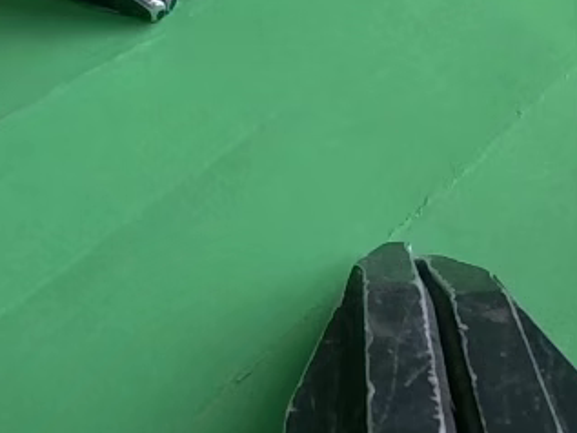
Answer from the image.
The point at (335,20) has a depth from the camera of 133 mm.
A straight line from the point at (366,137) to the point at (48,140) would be 57 mm long.
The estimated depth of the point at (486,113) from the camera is 117 mm.
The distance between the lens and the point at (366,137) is 120 mm.
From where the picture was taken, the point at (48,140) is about 130 mm away.
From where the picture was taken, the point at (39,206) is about 123 mm away.
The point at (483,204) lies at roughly 109 mm from the camera.
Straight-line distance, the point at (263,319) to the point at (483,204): 38 mm.
